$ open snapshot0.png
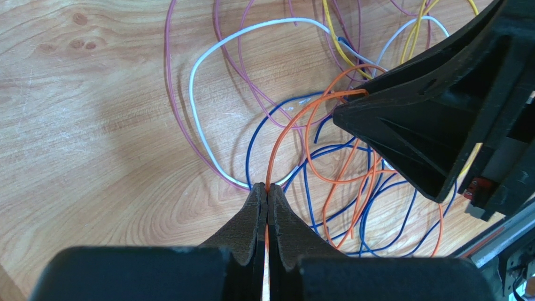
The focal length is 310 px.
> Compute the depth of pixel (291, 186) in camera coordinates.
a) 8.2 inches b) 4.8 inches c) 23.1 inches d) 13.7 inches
a
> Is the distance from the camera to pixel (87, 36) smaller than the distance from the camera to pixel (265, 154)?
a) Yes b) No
a
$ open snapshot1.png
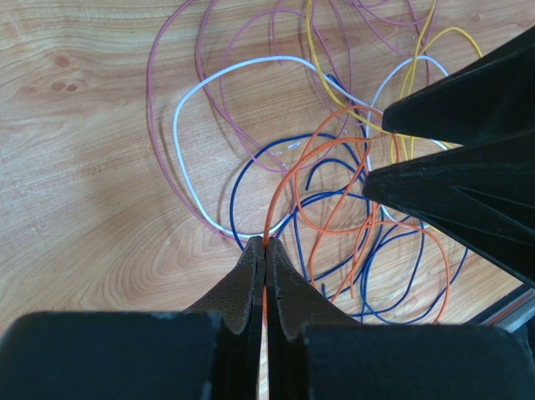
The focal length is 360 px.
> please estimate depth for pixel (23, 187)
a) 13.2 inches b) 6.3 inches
b
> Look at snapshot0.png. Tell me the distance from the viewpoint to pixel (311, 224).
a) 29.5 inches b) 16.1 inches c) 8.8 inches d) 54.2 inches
c
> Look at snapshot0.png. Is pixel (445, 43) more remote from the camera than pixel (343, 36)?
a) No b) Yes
a
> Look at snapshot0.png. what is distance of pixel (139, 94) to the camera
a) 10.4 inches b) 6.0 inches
b
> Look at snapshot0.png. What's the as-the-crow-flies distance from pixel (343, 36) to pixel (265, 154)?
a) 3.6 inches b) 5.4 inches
a
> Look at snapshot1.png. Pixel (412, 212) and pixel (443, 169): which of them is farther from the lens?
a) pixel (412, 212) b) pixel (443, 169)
a
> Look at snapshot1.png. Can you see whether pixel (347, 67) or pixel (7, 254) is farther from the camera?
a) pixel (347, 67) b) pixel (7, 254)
a
